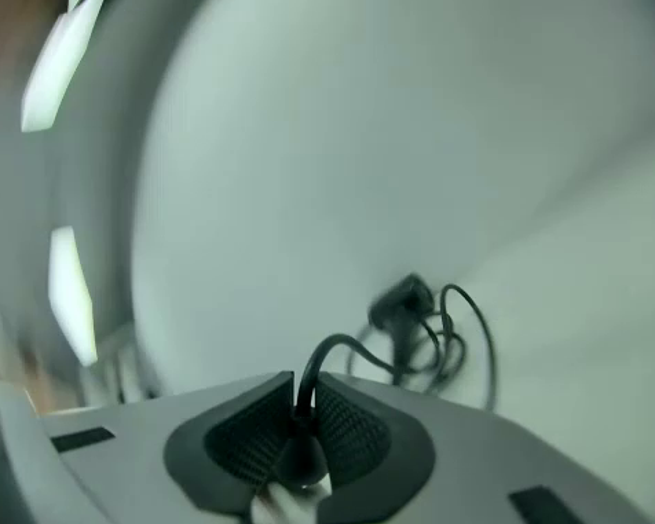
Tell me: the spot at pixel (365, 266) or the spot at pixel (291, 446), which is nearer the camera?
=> the spot at pixel (291, 446)
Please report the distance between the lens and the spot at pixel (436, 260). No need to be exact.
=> 36 cm
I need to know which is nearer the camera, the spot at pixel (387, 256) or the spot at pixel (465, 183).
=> the spot at pixel (465, 183)
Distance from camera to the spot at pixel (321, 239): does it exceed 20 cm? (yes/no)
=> yes
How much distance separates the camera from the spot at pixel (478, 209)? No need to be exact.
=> 31 cm
